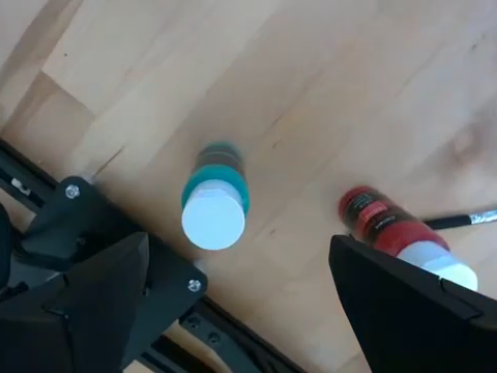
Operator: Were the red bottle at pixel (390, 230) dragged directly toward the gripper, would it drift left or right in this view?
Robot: left
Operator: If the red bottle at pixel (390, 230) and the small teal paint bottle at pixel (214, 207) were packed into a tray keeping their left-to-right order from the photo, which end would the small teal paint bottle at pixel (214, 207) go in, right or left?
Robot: left
